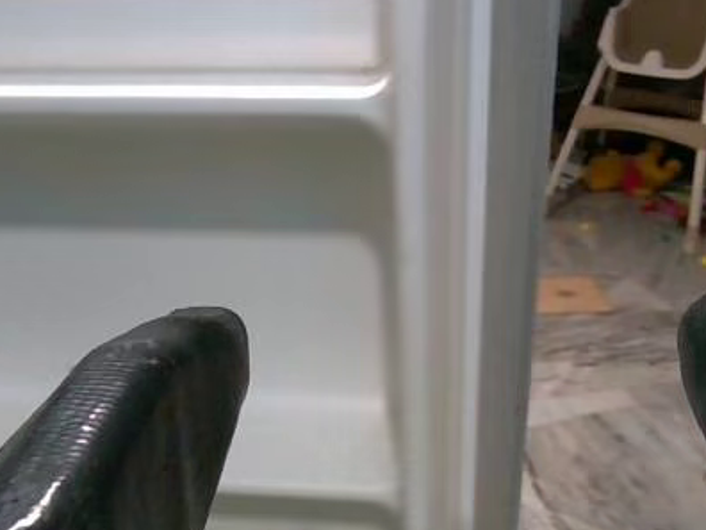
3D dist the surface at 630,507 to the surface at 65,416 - 1209 millimetres.
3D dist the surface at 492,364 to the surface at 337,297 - 98 millimetres.
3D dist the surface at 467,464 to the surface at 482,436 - 20 millimetres.
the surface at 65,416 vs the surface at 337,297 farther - The surface at 337,297.
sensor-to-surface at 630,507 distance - 1116 millimetres.
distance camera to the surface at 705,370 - 89 millimetres.
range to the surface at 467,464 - 397 millimetres.
